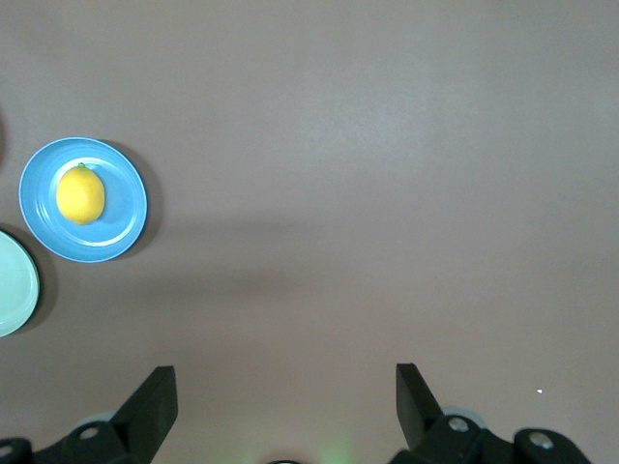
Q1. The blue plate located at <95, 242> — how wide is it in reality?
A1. 19.9 centimeters

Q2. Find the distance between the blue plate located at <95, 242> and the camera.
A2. 61.1 centimeters

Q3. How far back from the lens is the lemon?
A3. 54.5 centimeters

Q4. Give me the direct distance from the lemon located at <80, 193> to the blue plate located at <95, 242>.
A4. 10.0 centimeters

